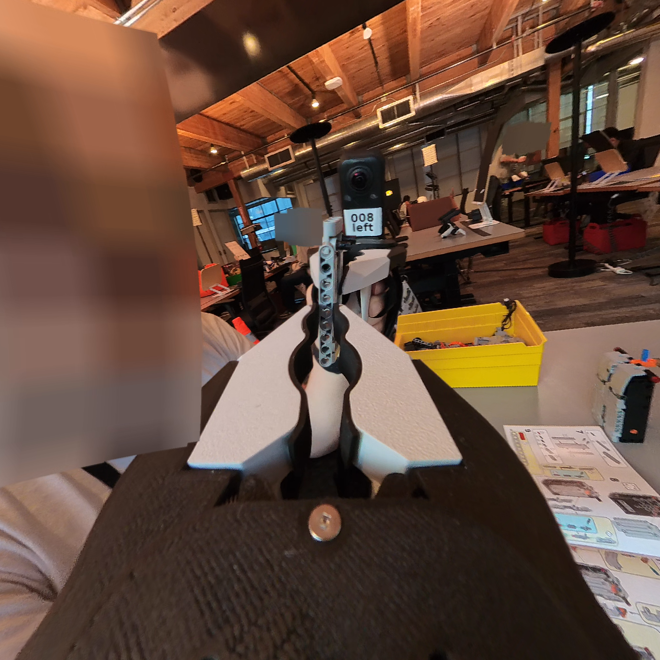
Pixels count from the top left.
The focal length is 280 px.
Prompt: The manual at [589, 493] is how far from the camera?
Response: 12.7 in

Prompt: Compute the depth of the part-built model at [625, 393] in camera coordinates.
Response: 14.1 in

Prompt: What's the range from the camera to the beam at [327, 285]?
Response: 5.7 in

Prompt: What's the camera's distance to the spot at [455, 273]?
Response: 67.8 in

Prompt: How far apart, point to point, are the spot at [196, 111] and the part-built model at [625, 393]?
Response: 144.6 in

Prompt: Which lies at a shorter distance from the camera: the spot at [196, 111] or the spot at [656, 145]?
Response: the spot at [196, 111]

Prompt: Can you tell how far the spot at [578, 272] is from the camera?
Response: 103.9 in

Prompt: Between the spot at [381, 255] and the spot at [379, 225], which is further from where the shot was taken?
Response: the spot at [379, 225]

